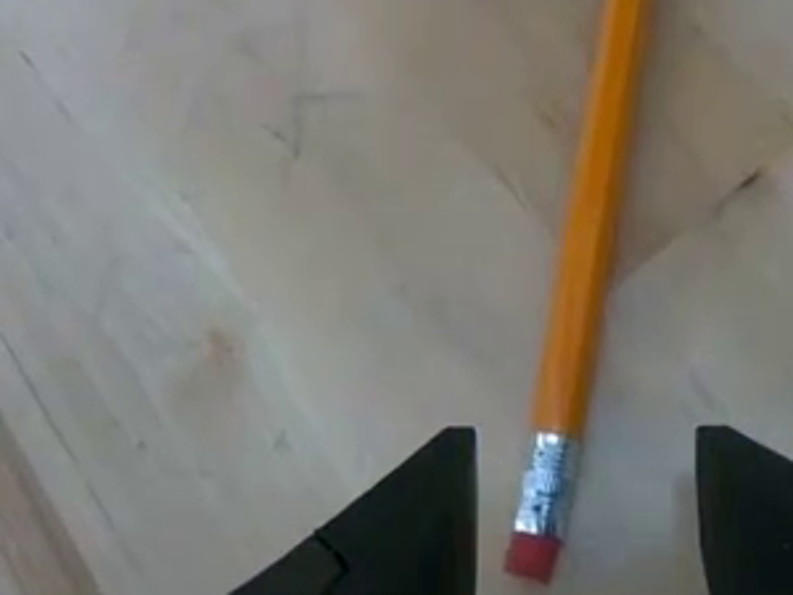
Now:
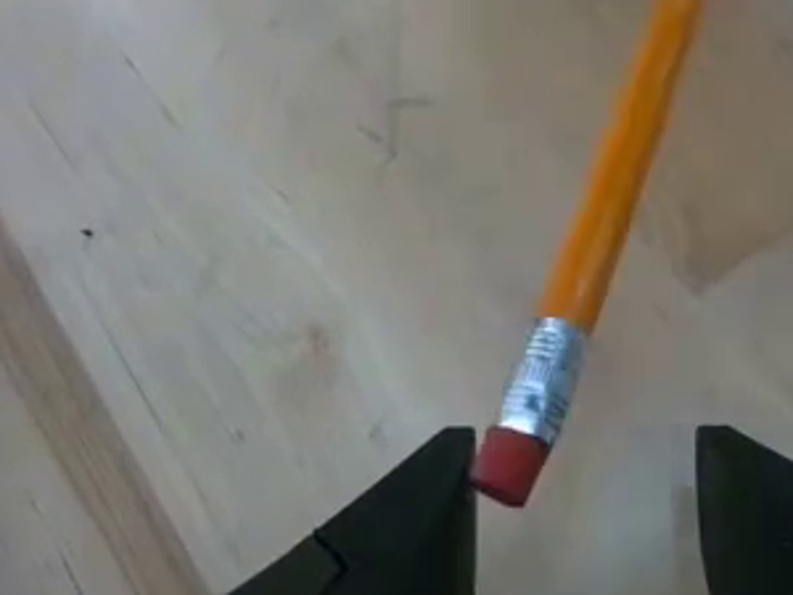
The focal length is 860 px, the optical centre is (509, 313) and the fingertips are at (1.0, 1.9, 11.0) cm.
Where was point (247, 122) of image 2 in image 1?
[149, 122]
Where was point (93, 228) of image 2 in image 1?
out of view
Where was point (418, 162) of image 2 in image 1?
[327, 161]
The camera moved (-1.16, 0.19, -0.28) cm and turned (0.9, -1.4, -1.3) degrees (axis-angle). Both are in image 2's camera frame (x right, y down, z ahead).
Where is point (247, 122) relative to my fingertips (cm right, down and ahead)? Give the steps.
In image 1: (149, 122)
Lens distortion: small
Without the rotation = (149, 122) rotated by (-0.9, 1.4, 1.3) degrees = (179, 130)
Shift in x = 179 - 247 = -68 px
Pixels from centre = 179 - 509 = -330 px
Depth = (focal length * move right - pixels from centre * move ahead) / shift = (860 * (-1.16) - (-330) * (-0.28)) / (-68) = (-997.6 - 92.4) / (-68) = -1090 / (-68) = 16.0 cm
Right of the camera = (x - centre x) * depth / focal length = (247 - 509) * 16.0 / 860 = -4.9 cm
Down from the camera = (y - centre y) * depth / focal length = (122 - 313) * 16.0 / 860 = -3.6 cm
Offset = (right, down, depth) - fingertips = (-4.9, -3.6, 16.0) - (1.0, 1.9, 11.0) = (-5.9, -5.5, 5.0) cm
Between the fingers? no
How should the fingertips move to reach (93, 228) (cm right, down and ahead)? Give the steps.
In image 1: out of view, so can't triangulate
Depth: about 15.4 cm
Right of the camera = (x - centre x) * depth / focal length = (93 - 509) * 15.4 / 860 = -7.4 cm
Down from the camera = (y - centre y) * depth / focal length = (228 - 313) * 15.4 / 860 = -1.5 cm
Offset = (right, down, depth) - fingertips = (-7.4, -1.5, 15.4) - (1.0, 1.9, 11.0) = (-8.4, -3.4, 4.4) cm
Between the fingers? no
